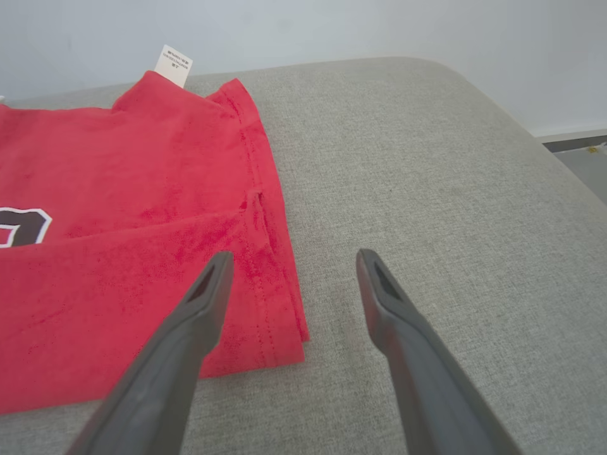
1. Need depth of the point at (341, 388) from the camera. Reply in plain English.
The image puts the point at (341, 388) at a depth of 5.3 inches.
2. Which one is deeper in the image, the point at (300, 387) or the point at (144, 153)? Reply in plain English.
Of the pair the point at (144, 153) and the point at (300, 387), the one farther out is the point at (144, 153).
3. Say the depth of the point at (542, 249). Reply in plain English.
The point at (542, 249) lies at roughly 7.5 inches from the camera.
